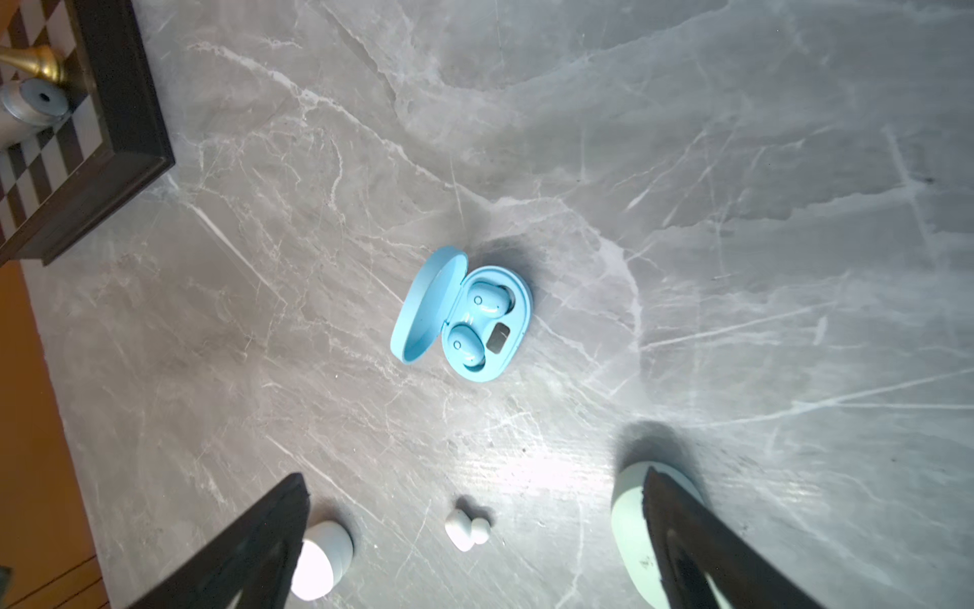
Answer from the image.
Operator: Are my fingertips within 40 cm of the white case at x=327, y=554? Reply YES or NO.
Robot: YES.
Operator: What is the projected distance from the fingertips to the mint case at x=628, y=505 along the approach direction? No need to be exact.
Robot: Around 3 cm to go.
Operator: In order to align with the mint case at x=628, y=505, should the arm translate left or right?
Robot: Right, judging by the image.
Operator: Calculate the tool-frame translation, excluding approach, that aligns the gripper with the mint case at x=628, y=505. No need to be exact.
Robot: The gripper should go 7 cm to the right and 6 cm down.
